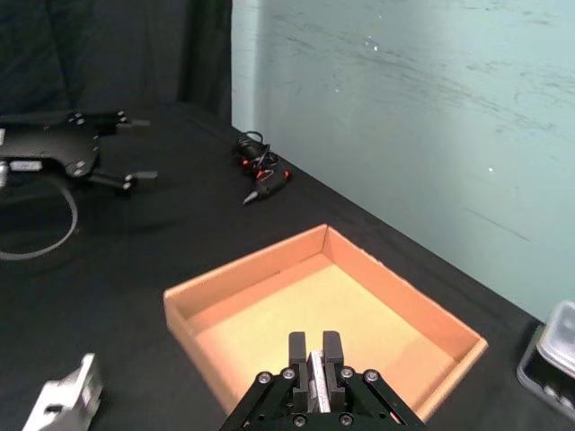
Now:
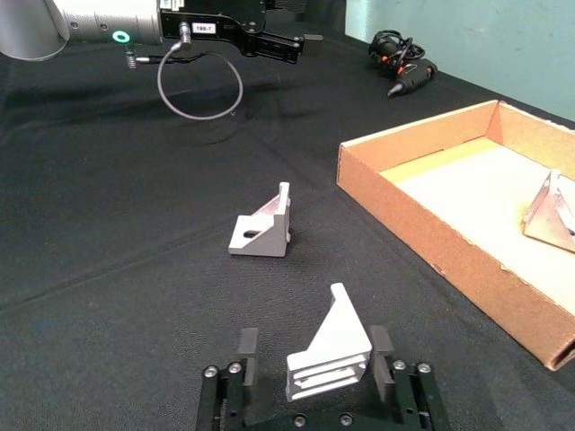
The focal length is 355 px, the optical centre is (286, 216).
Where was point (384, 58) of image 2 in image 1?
[245, 162]
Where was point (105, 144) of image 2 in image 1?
out of view
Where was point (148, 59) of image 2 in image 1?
out of view
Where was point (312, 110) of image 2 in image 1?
[165, 222]
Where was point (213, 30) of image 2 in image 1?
[37, 167]
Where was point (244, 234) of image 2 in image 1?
[45, 411]
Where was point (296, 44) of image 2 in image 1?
[127, 184]
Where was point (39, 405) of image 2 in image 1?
out of view
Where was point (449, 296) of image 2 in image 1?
out of view
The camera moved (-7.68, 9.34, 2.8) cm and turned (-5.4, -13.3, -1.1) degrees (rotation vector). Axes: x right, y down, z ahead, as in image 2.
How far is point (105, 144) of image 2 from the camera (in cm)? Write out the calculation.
Same point in image 1: out of view, so can't triangulate
Depth ≈ 36.6 cm
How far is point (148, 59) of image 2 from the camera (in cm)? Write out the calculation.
Same point in image 1: out of view, so can't triangulate
Depth ≈ 36.1 cm
